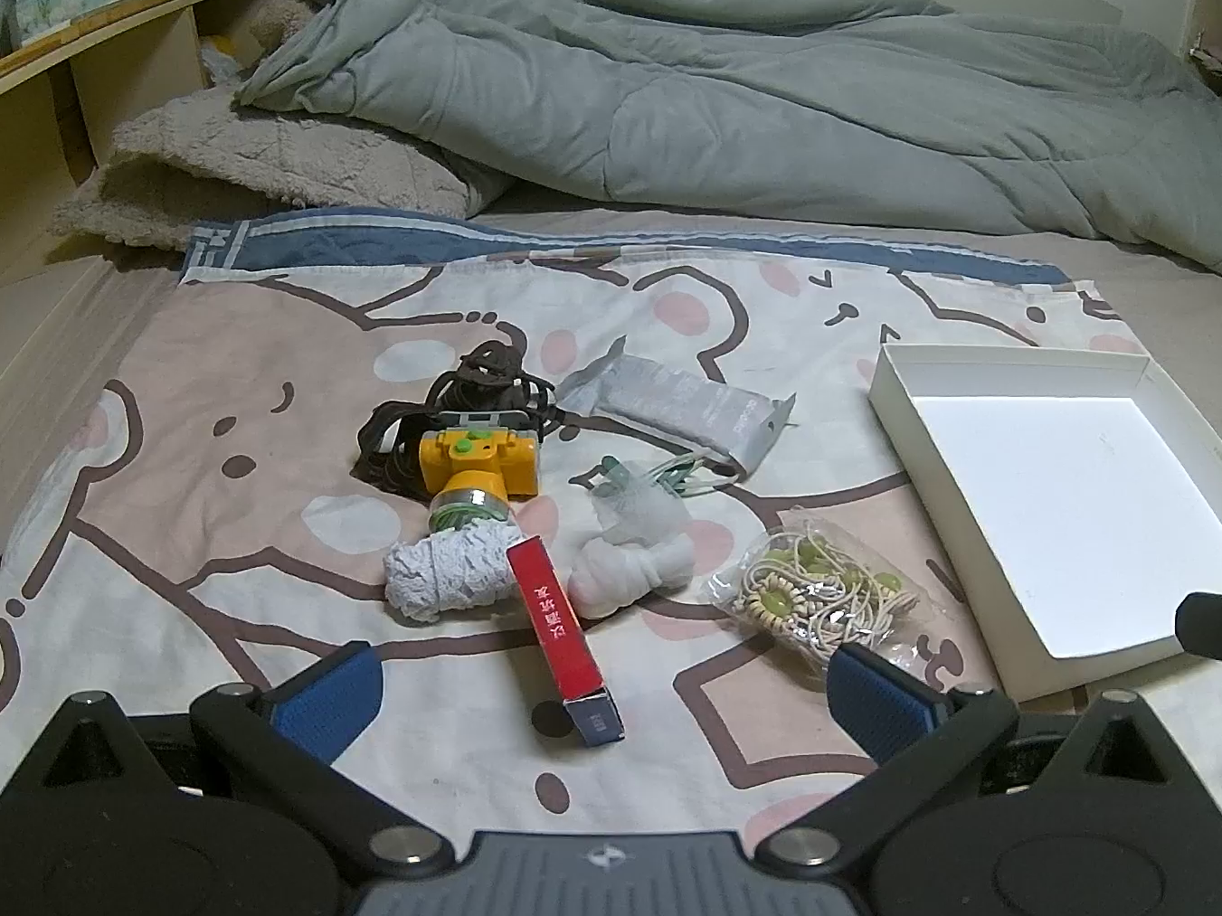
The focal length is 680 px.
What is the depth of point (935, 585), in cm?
37.1
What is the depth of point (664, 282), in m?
0.554
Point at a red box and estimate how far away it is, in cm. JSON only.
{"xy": [562, 627], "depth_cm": 29.4}
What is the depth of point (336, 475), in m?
0.425
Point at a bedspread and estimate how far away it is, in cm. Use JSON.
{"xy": [155, 465], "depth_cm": 39.9}
